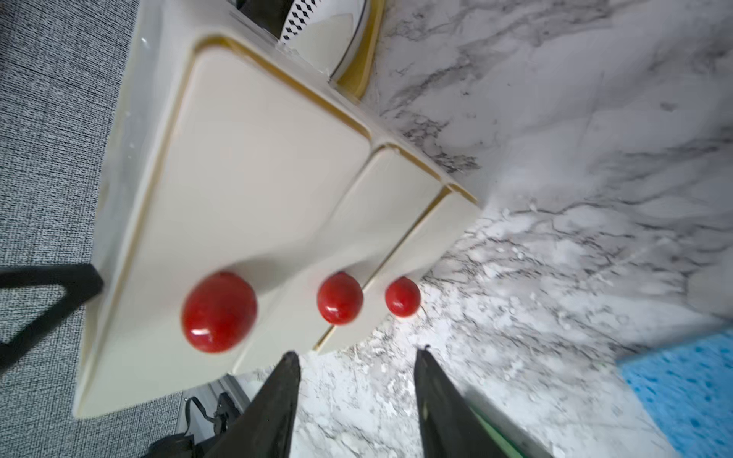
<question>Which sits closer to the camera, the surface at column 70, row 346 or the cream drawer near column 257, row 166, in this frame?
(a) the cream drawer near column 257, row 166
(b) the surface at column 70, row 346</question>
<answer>(a)</answer>
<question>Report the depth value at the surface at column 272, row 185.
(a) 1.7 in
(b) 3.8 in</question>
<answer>(b)</answer>
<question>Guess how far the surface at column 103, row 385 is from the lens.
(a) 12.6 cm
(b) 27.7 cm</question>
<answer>(a)</answer>
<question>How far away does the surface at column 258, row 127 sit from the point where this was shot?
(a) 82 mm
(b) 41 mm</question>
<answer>(a)</answer>
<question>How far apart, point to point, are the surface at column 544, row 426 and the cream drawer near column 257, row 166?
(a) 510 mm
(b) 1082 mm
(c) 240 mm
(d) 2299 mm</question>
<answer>(c)</answer>
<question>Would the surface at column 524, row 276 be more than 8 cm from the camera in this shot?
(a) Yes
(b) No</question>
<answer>(a)</answer>
